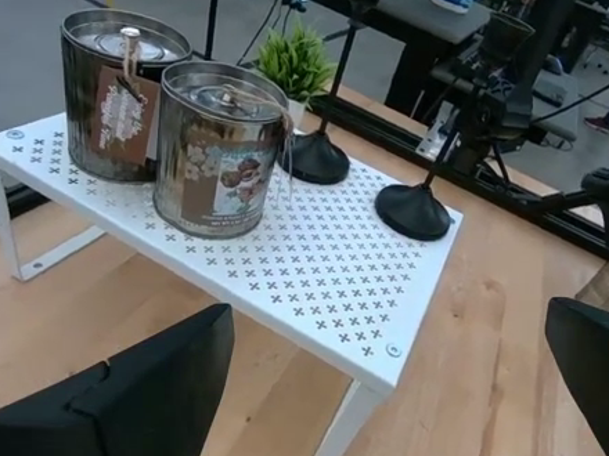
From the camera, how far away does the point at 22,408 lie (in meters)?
0.064

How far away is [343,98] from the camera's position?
886 millimetres

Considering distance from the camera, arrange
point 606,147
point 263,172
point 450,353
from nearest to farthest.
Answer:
point 263,172 < point 450,353 < point 606,147

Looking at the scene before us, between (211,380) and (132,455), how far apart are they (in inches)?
1.06

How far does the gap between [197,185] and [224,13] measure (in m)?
3.739

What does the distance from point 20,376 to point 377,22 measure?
3.201 feet

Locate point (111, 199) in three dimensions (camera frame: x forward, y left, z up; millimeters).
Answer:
(311, 128, 19)

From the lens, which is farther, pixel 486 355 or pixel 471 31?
pixel 471 31

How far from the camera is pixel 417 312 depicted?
0.299m

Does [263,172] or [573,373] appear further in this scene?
[263,172]

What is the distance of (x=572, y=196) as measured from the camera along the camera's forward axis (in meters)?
0.680

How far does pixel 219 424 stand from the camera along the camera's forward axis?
13.78 inches

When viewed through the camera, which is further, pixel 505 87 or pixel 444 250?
pixel 505 87

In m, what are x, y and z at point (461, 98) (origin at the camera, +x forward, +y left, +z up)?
(1.020, -0.367, 0.302)

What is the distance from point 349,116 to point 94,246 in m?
0.506

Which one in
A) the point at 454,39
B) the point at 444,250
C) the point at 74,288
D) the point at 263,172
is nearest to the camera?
the point at 263,172

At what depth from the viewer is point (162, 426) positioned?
0.076 meters

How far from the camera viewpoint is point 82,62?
0.275 m

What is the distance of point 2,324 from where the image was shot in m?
0.373

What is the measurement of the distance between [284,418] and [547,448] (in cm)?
25.3

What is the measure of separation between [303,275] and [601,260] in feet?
2.031

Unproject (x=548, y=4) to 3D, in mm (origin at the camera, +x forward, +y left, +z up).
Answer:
(593, -338, 310)

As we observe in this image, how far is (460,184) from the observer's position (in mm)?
754
